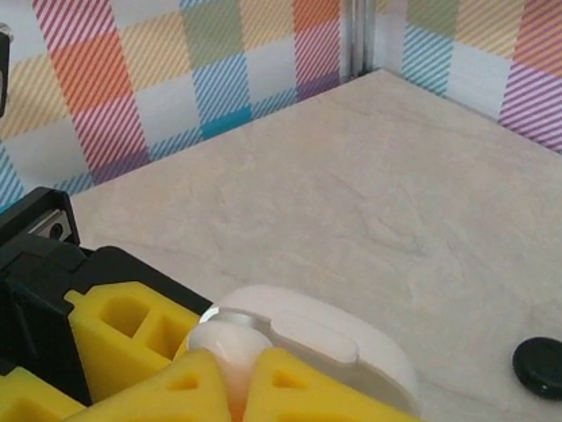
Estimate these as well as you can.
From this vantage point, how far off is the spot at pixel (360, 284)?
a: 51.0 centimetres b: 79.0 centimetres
a: 51.0 centimetres
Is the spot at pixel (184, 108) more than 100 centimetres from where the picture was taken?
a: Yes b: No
b: No
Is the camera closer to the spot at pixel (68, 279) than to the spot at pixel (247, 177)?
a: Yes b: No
a: Yes
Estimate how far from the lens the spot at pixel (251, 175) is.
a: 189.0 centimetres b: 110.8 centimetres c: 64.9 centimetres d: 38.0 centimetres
c: 64.9 centimetres
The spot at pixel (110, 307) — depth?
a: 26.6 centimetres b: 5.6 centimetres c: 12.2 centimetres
c: 12.2 centimetres
